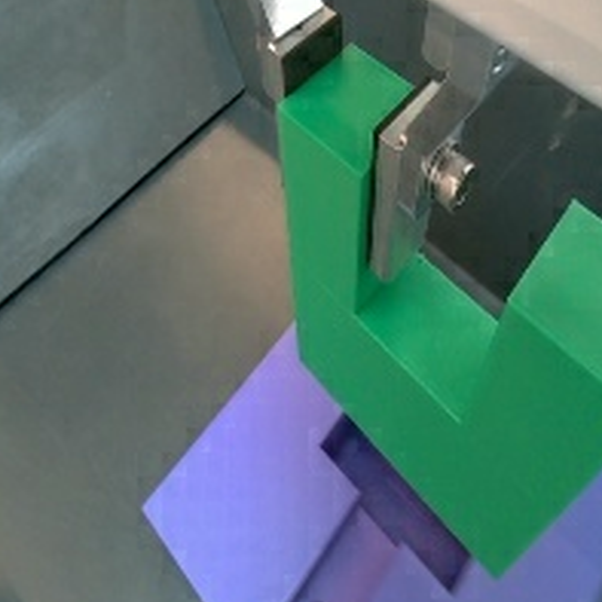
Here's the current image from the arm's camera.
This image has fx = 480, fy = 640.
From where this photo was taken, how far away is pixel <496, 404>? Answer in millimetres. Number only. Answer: 120
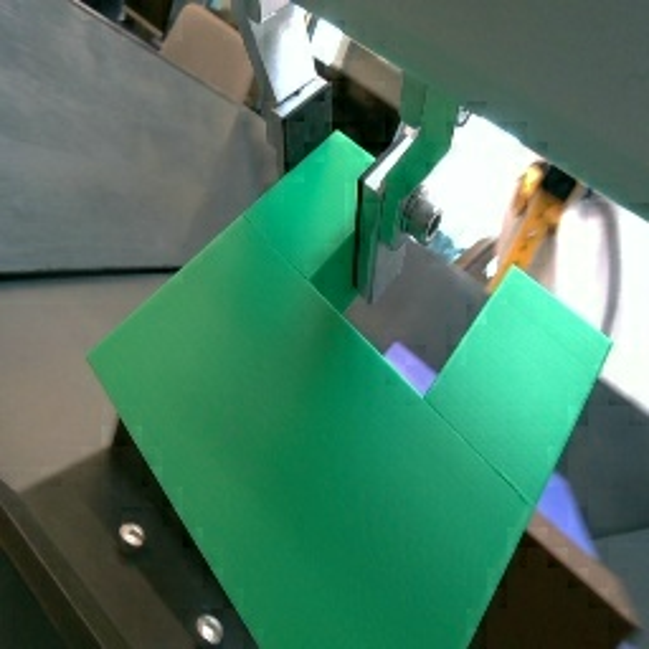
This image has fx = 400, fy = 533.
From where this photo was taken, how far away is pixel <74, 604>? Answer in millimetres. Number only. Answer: 132
